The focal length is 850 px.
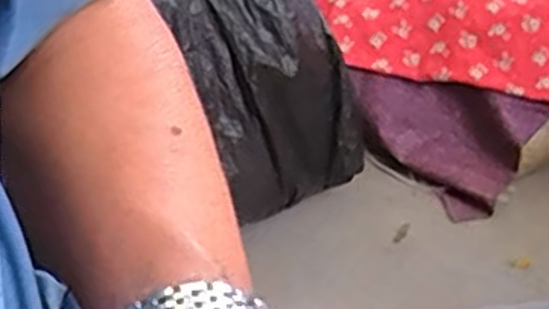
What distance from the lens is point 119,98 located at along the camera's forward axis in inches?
11.59

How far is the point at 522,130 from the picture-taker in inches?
43.89

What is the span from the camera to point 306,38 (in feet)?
3.163

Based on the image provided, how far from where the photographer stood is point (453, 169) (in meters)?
1.123

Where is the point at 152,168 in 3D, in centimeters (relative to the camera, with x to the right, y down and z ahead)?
(-3.9, 0.4, 28.0)

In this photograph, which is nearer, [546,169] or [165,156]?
[165,156]

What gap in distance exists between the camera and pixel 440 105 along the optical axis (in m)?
1.162

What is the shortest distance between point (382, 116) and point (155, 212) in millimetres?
927

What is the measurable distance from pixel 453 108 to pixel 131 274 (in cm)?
95.2

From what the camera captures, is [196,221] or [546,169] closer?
[196,221]

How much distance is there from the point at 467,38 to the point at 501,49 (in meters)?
0.048

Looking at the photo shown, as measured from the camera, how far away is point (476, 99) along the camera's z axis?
112.3 centimetres

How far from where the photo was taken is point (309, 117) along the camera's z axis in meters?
1.059

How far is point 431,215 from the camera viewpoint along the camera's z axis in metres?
1.134

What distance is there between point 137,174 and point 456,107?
92.6 centimetres

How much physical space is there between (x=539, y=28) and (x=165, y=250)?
0.946 m

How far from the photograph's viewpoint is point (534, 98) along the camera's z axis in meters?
1.125

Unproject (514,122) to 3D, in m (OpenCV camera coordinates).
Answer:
(0.319, -0.042, 1.114)

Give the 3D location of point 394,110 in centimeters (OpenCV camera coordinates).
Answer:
(16.8, -6.1, 118.0)

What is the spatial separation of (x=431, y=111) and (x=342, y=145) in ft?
0.558
